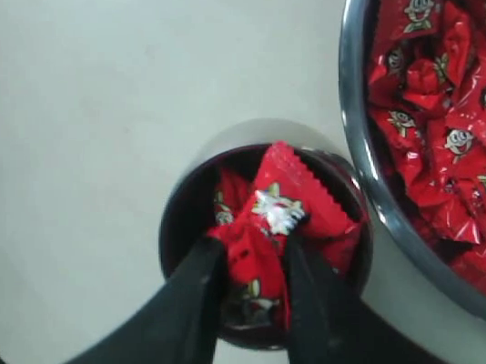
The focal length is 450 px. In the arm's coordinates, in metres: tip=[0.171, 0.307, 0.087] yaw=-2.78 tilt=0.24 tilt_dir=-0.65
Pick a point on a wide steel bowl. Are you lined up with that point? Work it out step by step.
Wide steel bowl: at (355, 141)
Where the gripper would land: (254, 268)
Offset right in the image ≈ 0.032 m
Offset up in the image ≈ 0.028 m
Image right, in the arm's axes = (cos(yaw), sin(yaw)) = (cos(-2.78), sin(-2.78)) = (-0.935, -0.354)
Image up, in the arm's axes = (-sin(yaw), cos(yaw)) = (0.354, -0.935)
Move = offset right × image right + offset up × image up = 0.032 × (-0.935, -0.354) + 0.028 × (0.354, -0.935) = (-0.020, -0.038) m
New position = tip + move = (0.171, 0.307) + (-0.020, -0.038) = (0.151, 0.269) m
Distance to move = √((-0.020)² + (-0.038)²) = 0.043 m
Lined up (within 0.02 m)? 0.043 ≥ 0.02, so no
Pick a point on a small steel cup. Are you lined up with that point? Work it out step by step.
Small steel cup: at (173, 222)
Where the gripper would land: (254, 268)
Offset right in the image ≈ -0.030 m
Offset up in the image ≈ 0.003 m
Image right, in the arm's axes = (cos(yaw), sin(yaw)) = (cos(-2.78), sin(-2.78)) = (-0.935, -0.354)
Image up, in the arm's axes = (-sin(yaw), cos(yaw)) = (0.354, -0.935)
Move = offset right × image right + offset up × image up = -0.030 × (-0.935, -0.354) + 0.003 × (0.354, -0.935) = (0.029, 0.008) m
New position = tip + move = (0.171, 0.307) + (0.029, 0.008) = (0.200, 0.315) m
Distance to move = √(0.029² + 0.008²) = 0.030 m
Lined up (within 0.02 m)? 0.030 ≥ 0.02, so no
